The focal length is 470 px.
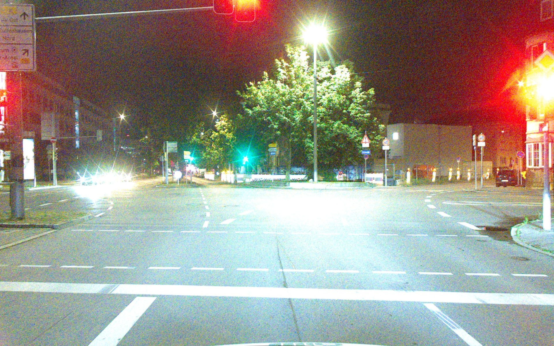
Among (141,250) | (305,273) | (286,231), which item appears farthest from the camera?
(286,231)

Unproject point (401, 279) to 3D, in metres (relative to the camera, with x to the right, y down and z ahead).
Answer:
(1.73, 1.50, 6.71)

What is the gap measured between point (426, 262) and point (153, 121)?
5708 centimetres

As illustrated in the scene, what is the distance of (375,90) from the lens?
47.3 metres

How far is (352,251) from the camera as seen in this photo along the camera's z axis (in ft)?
29.3

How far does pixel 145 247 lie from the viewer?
9.23m

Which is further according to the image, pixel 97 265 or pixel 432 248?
pixel 432 248

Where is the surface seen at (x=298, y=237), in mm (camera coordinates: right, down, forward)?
(383, 1460, 10575)

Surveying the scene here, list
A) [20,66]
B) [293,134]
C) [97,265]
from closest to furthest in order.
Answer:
[97,265] → [20,66] → [293,134]

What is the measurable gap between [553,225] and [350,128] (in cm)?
3453

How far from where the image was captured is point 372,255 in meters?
8.44

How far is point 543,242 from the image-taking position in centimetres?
985

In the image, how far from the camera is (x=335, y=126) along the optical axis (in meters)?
42.8

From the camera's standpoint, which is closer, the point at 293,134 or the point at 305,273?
the point at 305,273

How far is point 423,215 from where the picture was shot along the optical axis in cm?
1523

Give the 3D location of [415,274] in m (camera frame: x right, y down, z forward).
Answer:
(1.96, 1.47, 6.84)

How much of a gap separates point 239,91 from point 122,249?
36.5 metres

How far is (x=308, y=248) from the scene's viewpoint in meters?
9.17

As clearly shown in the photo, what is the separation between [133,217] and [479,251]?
1082 centimetres

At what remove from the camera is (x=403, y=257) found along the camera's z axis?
8.22 metres

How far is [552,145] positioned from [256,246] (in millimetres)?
27191

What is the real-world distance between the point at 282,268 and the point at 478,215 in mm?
10241

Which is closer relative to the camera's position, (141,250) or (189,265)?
(189,265)
